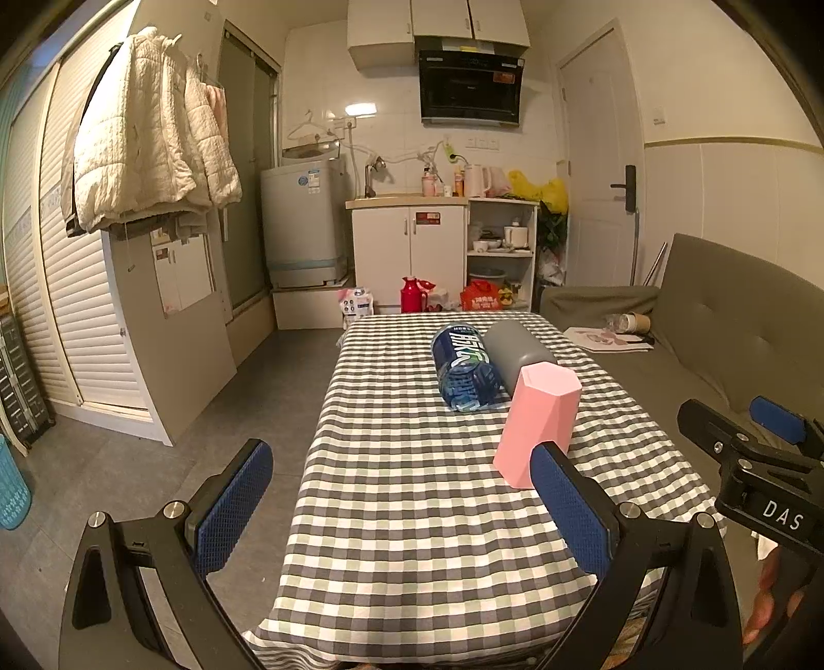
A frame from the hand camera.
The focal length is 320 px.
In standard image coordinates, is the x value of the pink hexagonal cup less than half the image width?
no
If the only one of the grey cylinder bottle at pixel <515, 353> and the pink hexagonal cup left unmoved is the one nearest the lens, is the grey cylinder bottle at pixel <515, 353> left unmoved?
no
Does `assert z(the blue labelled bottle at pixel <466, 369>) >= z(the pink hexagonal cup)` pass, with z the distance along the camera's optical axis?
yes
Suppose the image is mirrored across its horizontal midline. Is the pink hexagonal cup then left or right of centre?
right
